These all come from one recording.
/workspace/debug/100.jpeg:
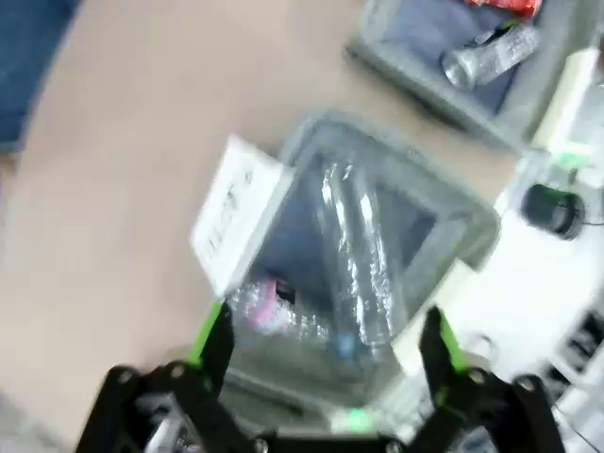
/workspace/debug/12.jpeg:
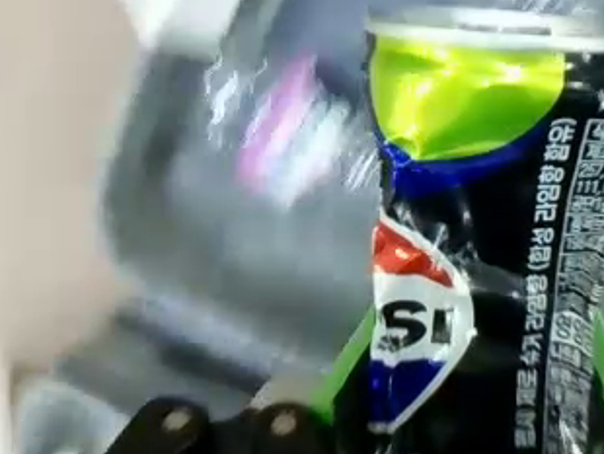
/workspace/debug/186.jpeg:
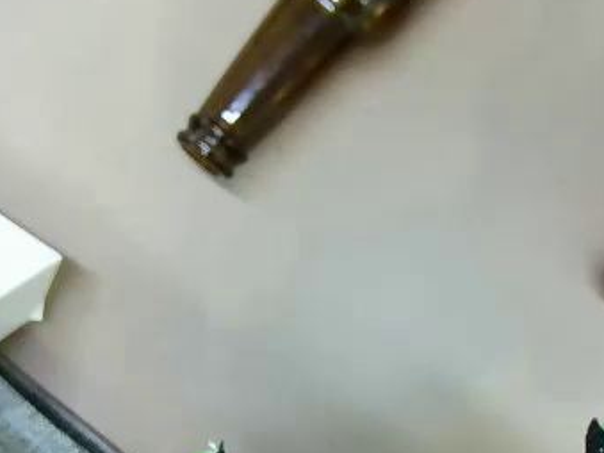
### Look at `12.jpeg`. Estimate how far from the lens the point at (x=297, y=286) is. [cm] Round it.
~32 cm.

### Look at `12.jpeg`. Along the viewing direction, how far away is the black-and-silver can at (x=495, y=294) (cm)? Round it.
~11 cm.

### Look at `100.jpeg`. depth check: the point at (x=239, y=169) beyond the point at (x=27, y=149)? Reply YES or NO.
NO.

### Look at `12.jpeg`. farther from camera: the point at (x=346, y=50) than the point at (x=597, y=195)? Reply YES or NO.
YES.

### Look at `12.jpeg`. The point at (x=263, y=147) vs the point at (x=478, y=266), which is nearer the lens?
The point at (x=478, y=266).

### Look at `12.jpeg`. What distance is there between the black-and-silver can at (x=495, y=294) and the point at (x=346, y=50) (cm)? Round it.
~23 cm.

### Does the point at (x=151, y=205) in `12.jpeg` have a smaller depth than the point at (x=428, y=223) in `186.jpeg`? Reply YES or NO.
NO.

